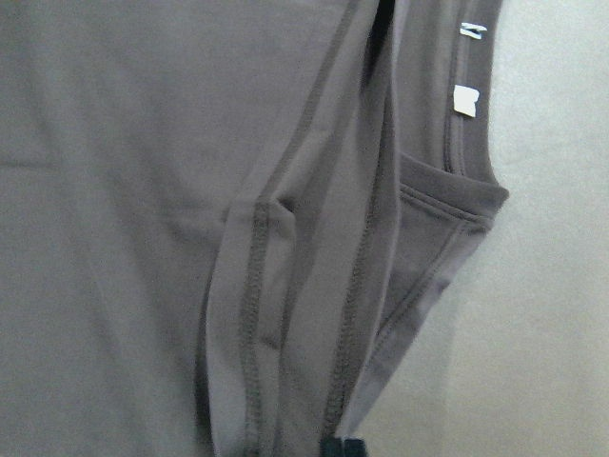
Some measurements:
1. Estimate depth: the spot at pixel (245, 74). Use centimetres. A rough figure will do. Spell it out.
twenty-five centimetres
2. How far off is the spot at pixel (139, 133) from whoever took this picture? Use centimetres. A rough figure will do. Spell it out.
twenty-three centimetres
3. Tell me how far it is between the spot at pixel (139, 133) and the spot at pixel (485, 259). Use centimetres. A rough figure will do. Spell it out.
eighteen centimetres
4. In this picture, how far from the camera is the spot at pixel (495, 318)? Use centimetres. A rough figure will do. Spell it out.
twenty centimetres
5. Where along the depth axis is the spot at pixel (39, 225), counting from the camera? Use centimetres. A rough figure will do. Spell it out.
twenty-one centimetres
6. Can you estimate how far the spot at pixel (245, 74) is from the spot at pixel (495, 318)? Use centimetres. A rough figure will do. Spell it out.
eighteen centimetres
